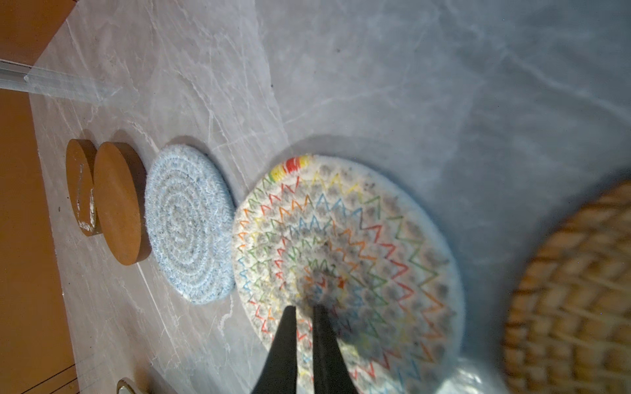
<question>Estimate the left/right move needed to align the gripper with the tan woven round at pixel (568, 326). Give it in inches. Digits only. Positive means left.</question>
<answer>-2.7</answer>
